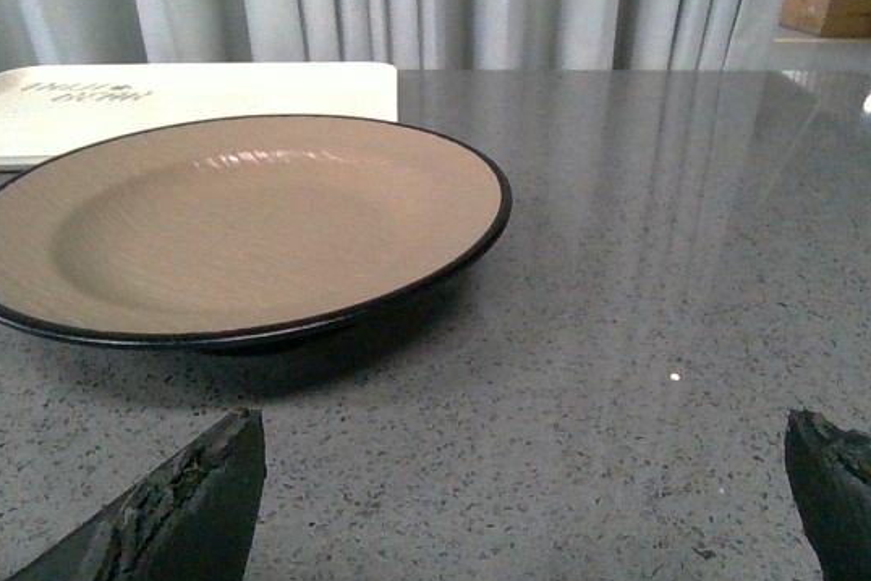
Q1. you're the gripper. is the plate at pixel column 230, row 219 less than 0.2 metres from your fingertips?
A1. no

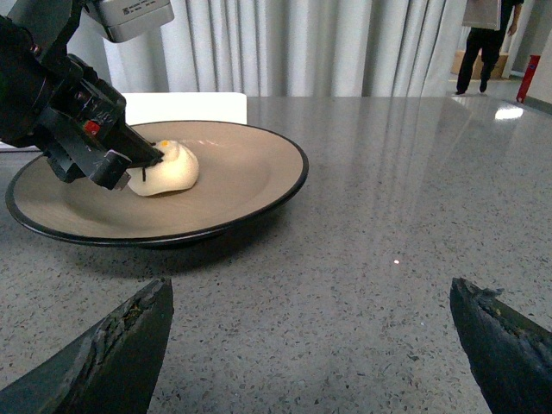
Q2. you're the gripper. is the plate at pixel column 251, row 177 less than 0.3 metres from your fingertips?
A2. yes

